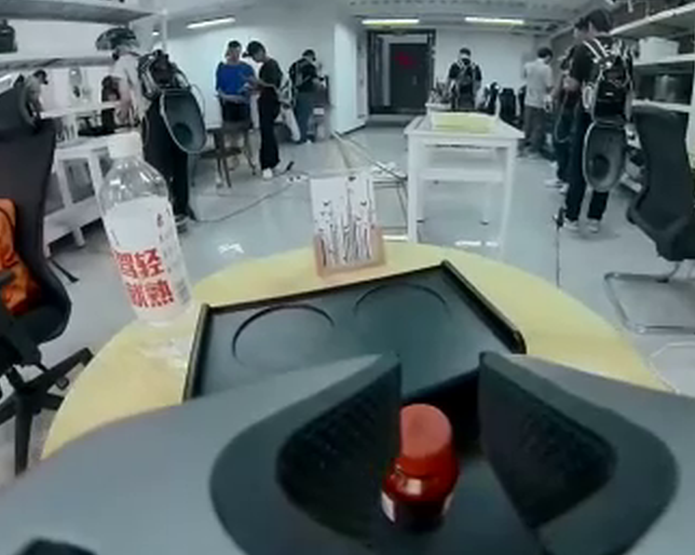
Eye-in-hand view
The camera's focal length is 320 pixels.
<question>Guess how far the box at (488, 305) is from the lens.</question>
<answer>about 0.26 meters</answer>
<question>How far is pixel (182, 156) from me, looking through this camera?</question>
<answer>about 2.19 meters</answer>
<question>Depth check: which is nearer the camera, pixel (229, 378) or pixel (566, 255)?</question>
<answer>pixel (229, 378)</answer>
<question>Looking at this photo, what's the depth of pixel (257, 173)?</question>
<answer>about 3.88 meters</answer>
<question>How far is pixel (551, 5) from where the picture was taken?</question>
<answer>about 2.97 meters</answer>
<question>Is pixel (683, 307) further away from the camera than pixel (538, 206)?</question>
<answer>nope</answer>
